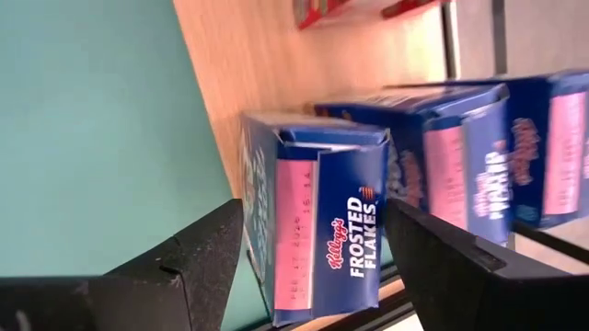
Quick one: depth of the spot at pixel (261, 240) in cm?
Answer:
Approx. 12.4 cm
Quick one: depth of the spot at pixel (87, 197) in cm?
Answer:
Approx. 22.3 cm
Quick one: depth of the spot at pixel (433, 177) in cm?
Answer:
Approx. 11.2 cm
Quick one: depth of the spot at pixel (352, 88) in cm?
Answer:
Approx. 22.7 cm
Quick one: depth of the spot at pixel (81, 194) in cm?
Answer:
Approx. 22.2 cm
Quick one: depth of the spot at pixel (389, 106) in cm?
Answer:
Approx. 12.7 cm
